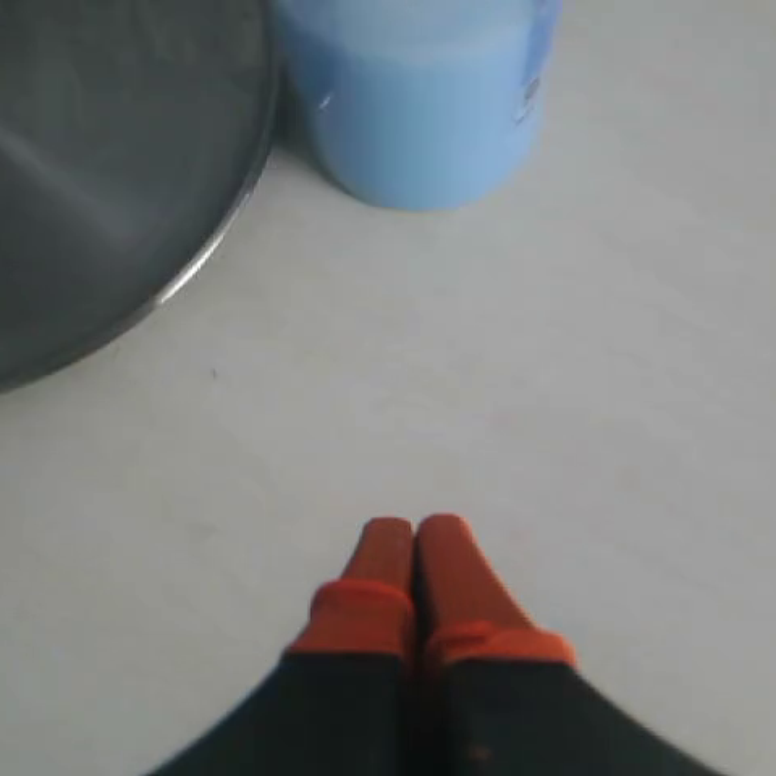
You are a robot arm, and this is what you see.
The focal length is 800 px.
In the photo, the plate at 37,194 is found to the left of the gripper.
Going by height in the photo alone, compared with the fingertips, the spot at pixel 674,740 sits lower.
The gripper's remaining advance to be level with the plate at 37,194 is 0.178 m.
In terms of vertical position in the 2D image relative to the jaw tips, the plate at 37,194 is further up.
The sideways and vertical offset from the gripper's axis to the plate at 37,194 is 0.126 m to the left and 0.029 m up.
